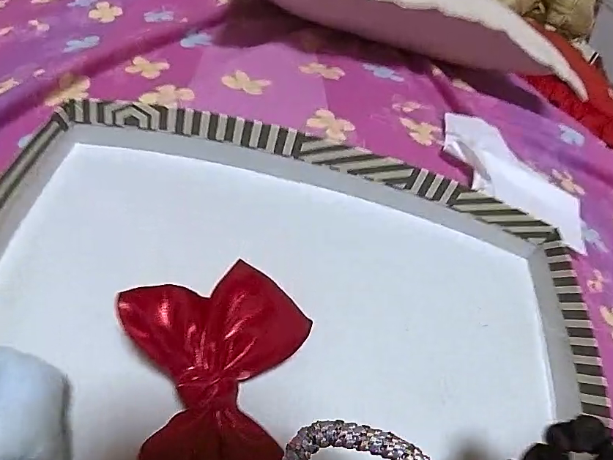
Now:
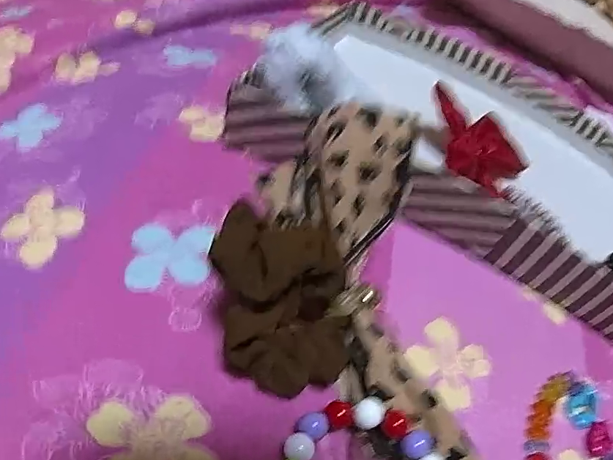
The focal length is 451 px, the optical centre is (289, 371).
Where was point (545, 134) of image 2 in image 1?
[368, 207]
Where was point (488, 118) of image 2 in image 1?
[239, 273]
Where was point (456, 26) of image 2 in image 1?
[263, 44]
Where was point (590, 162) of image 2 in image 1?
[440, 230]
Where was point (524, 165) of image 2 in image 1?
[300, 338]
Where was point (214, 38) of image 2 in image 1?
out of view
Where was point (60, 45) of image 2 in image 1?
out of view
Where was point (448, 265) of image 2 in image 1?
out of view
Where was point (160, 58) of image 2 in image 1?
out of view
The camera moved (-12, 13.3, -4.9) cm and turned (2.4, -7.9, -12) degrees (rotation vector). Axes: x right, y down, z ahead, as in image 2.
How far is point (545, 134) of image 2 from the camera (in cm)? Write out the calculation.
Same point in image 1: (368, 207)
Lens distortion: too large to triangulate
Estimated depth ≈ 30.6 cm
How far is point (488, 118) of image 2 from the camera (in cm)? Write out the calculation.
Same point in image 1: (239, 273)
Lens distortion: too large to triangulate
Estimated depth ≈ 24.2 cm
